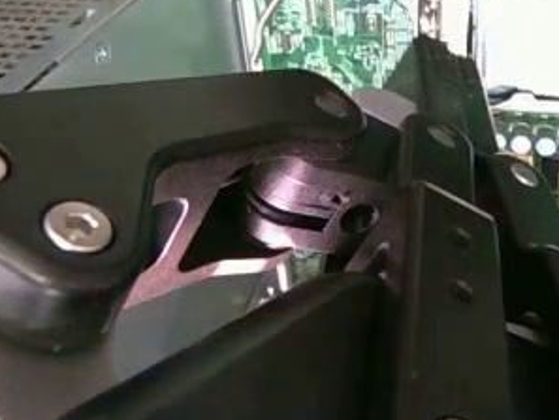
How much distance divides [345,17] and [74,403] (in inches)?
6.64

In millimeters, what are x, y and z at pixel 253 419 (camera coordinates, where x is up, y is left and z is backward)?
(-18, 2, -68)

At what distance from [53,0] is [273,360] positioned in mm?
138

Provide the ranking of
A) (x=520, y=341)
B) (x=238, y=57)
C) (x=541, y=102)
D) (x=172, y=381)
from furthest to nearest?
(x=238, y=57)
(x=541, y=102)
(x=520, y=341)
(x=172, y=381)

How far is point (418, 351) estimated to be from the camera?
2.84 inches

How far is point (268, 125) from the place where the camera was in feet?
0.336

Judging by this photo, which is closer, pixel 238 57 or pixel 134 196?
pixel 134 196

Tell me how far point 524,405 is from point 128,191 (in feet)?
0.161

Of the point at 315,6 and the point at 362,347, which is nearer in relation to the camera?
the point at 362,347

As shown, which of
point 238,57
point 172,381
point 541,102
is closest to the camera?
point 172,381

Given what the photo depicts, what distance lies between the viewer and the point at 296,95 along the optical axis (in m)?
0.112

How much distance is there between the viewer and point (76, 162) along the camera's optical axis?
0.082 m

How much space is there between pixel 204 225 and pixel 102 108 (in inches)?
1.07

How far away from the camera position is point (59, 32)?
169 millimetres

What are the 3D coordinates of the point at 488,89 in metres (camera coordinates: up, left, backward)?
(0.035, -0.061, -0.209)

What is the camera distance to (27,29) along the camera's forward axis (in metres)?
0.171

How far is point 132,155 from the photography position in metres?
0.086

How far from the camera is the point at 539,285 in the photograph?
3.86 inches

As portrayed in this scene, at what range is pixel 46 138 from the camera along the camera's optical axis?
3.29 inches

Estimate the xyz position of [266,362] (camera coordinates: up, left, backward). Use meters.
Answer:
(-0.014, 0.001, -0.073)

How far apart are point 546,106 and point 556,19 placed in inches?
1.10

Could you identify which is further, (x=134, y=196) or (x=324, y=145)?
(x=324, y=145)

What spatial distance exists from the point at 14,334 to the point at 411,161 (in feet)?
0.196
